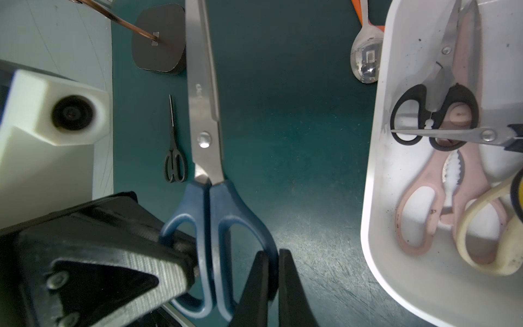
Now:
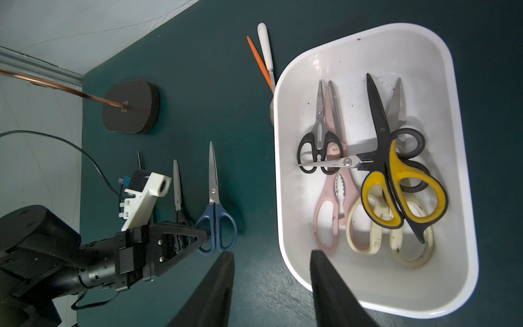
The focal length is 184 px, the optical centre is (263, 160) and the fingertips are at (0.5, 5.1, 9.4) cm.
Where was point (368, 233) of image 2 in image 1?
[493, 243]
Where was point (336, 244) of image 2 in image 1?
[428, 246]
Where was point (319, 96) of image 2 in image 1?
[450, 25]
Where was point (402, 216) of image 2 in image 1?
out of view
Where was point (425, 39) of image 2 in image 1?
out of view
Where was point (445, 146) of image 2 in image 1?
out of view
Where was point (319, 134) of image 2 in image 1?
[436, 87]
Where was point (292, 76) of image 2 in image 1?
out of view
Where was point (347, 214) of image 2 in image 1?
[462, 211]
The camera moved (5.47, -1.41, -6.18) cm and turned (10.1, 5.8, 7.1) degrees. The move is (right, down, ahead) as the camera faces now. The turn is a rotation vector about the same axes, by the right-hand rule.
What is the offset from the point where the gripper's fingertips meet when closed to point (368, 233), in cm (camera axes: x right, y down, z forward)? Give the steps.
Same point in image 1: (493, 243)
Lens distortion: small
Without the rotation = (493, 243) rotated by (-10.1, -5.8, -7.1) degrees = (476, 245)
Disparity in x = 476 - 368 = 108 px
Pixels from centre = 476 - 263 = 213 px
Depth = (focal length · move right - pixels from centre · move ahead) / disparity = (184 · 5.47 - 213 · (-6.18)) / 108 = (1006.48 - (-1316.34)) / 108 = 2322.82 / 108 = 21.5 cm
Right of the camera ≈ 12.2 cm
Down from the camera ≈ 8.1 cm
Offset = (right, down, depth) - fingertips = (12.2, 8.1, 21.5) - (0.5, 5.1, 9.4) = (11.7, 3.0, 12.1) cm
Between the fingers? no
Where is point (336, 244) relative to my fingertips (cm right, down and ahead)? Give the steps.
Same point in image 1: (428, 246)
Lens distortion: small
Without the rotation = (428, 246) rotated by (-10.1, -5.8, -7.1) degrees = (421, 258)
Disparity in x = 421 - 336 = 85 px
Pixels from centre = 421 - 263 = 158 px
Depth = (focal length · move right - pixels from centre · move ahead) / disparity = (184 · 5.47 - 158 · (-6.18)) / 85 = (1006.48 - (-976.44)) / 85 = 1982.92 / 85 = 23.3 cm
Right of the camera ≈ 9.2 cm
Down from the camera ≈ 10.0 cm
Offset = (right, down, depth) - fingertips = (9.2, 10.0, 23.3) - (0.5, 5.1, 9.4) = (8.7, 4.9, 13.9) cm
Between the fingers? no
